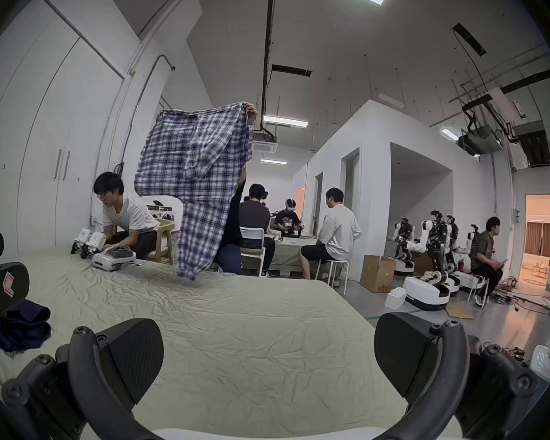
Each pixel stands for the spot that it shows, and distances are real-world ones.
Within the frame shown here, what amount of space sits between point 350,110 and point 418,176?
4.01 m

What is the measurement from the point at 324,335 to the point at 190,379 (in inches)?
17.37

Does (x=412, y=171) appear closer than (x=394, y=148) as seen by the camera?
No

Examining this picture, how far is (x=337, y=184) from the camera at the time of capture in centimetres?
404.7

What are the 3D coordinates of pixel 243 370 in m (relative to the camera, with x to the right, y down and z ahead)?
(-0.074, 0.365, 0.358)

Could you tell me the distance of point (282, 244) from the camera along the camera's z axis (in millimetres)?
2700

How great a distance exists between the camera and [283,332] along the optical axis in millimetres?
553

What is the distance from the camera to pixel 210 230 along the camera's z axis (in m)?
0.84

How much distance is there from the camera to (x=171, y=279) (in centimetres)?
85.5

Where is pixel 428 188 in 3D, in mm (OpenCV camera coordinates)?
(3745, -792, 3602)

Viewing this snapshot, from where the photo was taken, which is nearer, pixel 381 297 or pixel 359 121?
pixel 381 297

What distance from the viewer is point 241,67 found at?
4.58 meters

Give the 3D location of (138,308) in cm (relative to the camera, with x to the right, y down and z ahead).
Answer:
(-49.5, 31.8, 51.6)

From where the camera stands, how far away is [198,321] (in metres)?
0.54

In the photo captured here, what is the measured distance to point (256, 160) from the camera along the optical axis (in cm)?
857.9

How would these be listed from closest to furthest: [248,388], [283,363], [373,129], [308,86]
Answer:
[248,388], [283,363], [373,129], [308,86]

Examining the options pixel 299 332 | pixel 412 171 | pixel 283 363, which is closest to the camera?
pixel 283 363

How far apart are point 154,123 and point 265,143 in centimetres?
373.6

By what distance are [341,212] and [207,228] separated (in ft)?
5.45

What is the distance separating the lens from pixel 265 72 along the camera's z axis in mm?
3078

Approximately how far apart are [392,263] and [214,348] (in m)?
2.56

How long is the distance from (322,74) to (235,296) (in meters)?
6.43
